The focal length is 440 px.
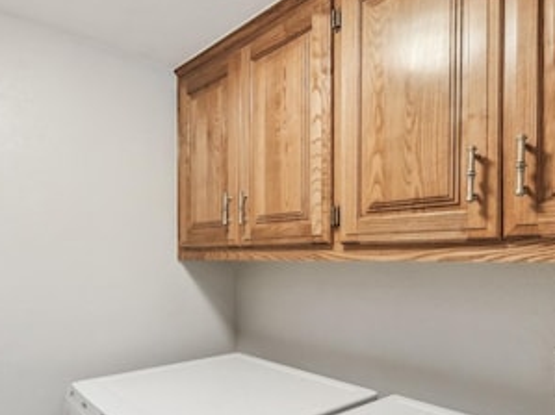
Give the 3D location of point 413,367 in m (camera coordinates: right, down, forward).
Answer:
(0.41, 0.49, 1.27)

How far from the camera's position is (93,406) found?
1149 mm

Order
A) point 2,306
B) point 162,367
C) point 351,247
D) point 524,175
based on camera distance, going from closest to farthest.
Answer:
point 524,175
point 351,247
point 2,306
point 162,367

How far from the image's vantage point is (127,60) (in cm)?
169

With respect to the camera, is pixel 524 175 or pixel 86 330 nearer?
pixel 524 175

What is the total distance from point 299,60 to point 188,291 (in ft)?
3.23

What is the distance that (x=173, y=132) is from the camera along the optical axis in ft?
5.88

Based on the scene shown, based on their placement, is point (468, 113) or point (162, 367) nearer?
point (468, 113)

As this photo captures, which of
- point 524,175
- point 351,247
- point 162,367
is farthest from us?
point 162,367

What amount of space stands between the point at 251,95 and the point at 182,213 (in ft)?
1.82

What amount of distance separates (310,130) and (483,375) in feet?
2.64

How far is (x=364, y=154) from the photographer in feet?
3.54

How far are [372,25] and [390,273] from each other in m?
0.70

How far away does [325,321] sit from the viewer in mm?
1550

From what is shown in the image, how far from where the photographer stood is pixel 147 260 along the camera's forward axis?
166 cm

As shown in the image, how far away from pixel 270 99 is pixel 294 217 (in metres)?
0.37

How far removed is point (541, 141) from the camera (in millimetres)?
802

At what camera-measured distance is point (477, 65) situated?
2.95ft

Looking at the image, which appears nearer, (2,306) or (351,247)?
(351,247)

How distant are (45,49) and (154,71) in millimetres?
381

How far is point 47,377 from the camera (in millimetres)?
1374

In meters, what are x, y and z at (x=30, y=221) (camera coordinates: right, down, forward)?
(-0.81, 0.06, 1.42)

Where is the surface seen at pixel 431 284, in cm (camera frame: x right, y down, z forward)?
(45, 24, 127)
